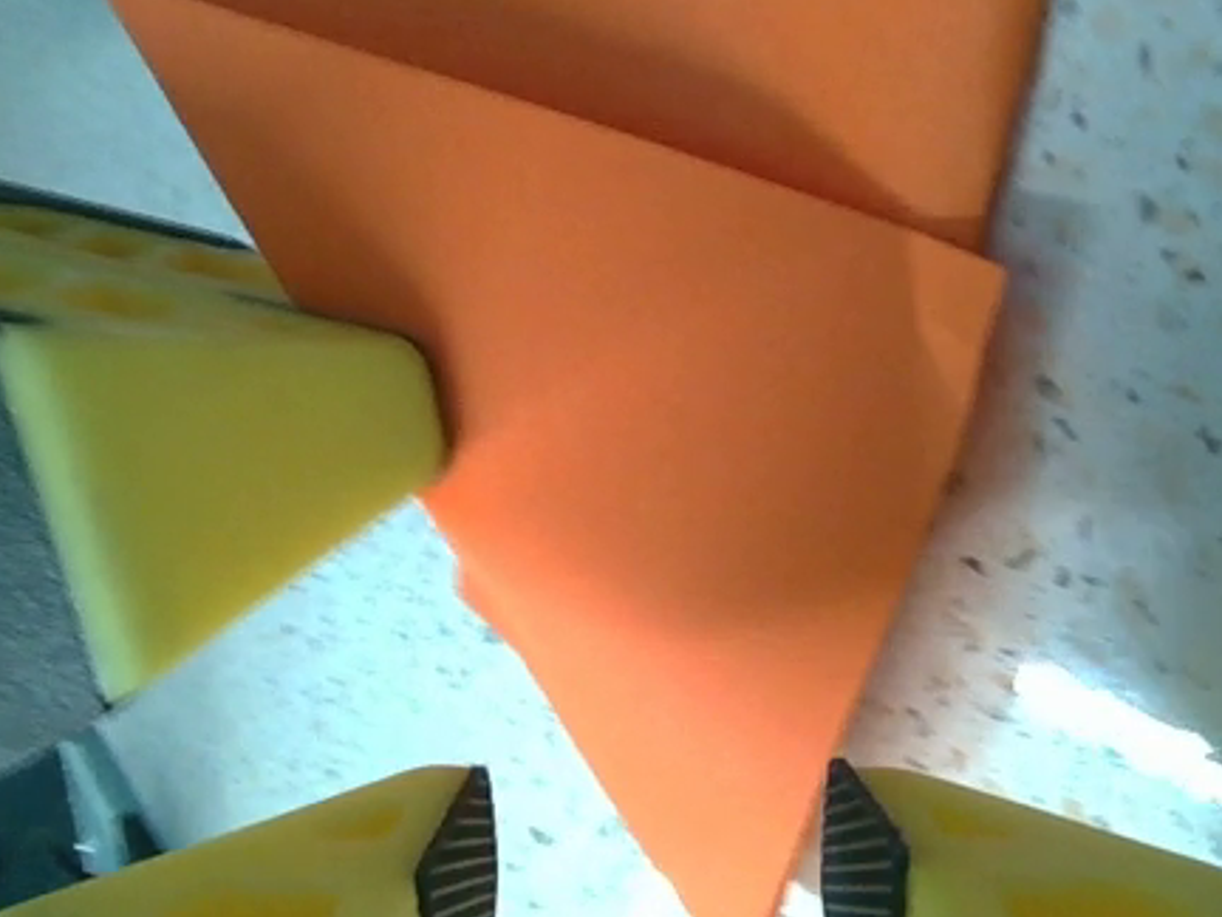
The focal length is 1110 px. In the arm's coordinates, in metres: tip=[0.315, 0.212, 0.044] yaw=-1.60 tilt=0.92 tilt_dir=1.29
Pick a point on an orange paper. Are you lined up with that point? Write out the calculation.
Orange paper: pixel (592, 49)
Where the gripper would land if it went straight down: (941, 679)
Gap right in the image ≈ -0.026 m
Gap up in the image ≈ 0.063 m
Image right, in the arm's axes = (cos(yaw), sin(yaw)) = (cos(-1.60), sin(-1.60)) = (-0.029, -1.000)
Image up, in the arm's axes = (-sin(yaw), cos(yaw)) = (1.000, -0.029)
Move = gap right · image right + gap up · image up = -0.026 · (-0.029, -1.000) + 0.063 · (1.000, -0.029) = (0.064, 0.024) m
Target = tip + move = (0.315, 0.212) + (0.064, 0.024) = (0.379, 0.236) m
Length of the move = √(0.064² + 0.024²) = 0.068 m
Lined up (within 0.02 m)? 0.068 ≥ 0.02, so no
